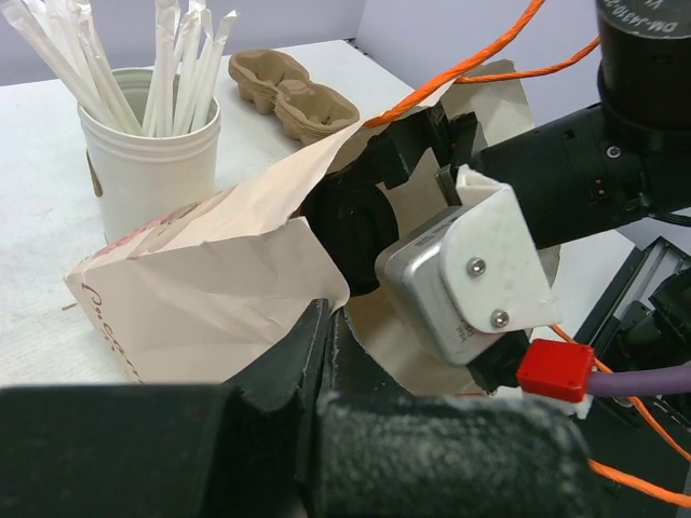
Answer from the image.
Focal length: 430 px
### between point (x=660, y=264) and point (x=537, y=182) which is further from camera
Point (x=660, y=264).

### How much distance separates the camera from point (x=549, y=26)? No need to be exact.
About 672 millimetres.

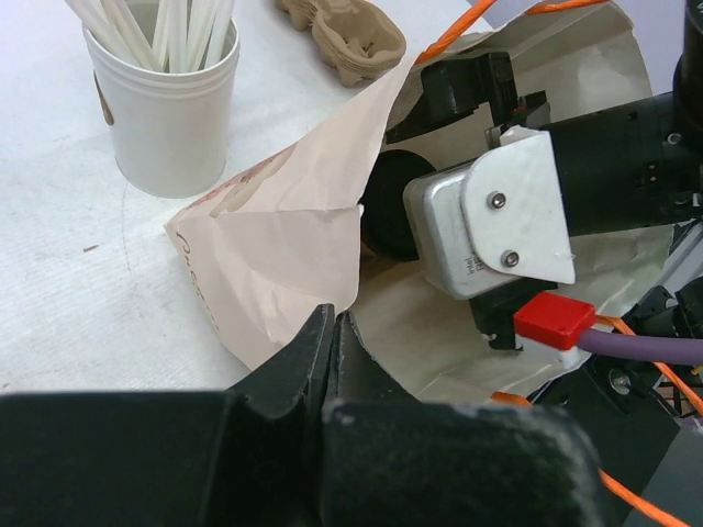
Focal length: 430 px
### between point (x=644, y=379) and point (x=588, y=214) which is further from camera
Point (x=644, y=379).

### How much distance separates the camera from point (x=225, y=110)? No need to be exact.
About 370 millimetres.

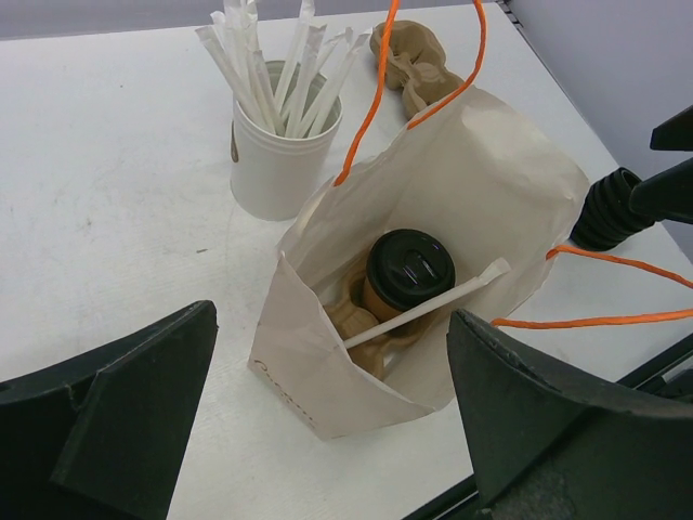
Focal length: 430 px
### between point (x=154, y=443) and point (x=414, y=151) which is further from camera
Point (x=414, y=151).

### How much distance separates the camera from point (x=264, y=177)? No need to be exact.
About 451 millimetres.

